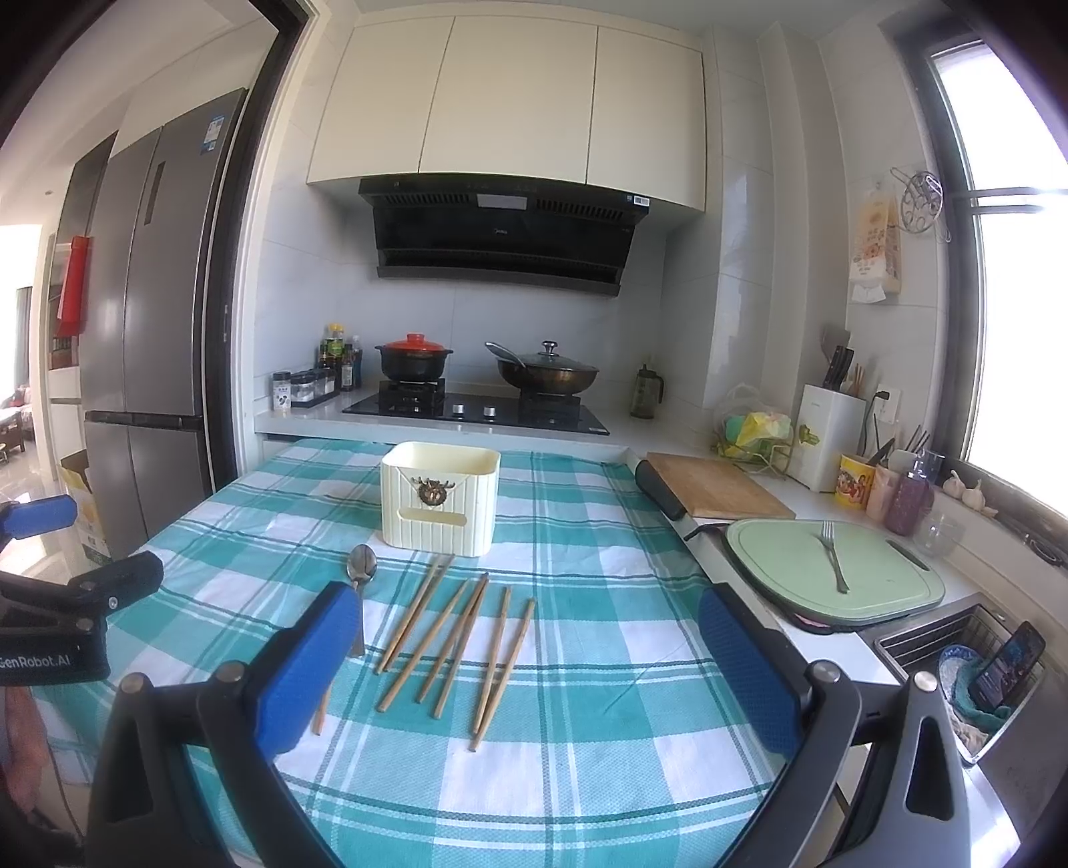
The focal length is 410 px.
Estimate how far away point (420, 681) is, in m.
0.34
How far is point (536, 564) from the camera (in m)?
0.57
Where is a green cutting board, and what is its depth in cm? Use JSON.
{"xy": [784, 555], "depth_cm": 48.3}
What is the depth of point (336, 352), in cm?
134.5
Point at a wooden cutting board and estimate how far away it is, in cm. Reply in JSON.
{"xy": [709, 486], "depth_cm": 72.6}
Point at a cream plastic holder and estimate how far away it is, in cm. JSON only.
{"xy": [439, 493], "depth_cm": 54.0}
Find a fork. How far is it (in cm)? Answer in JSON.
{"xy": [828, 525], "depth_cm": 55.5}
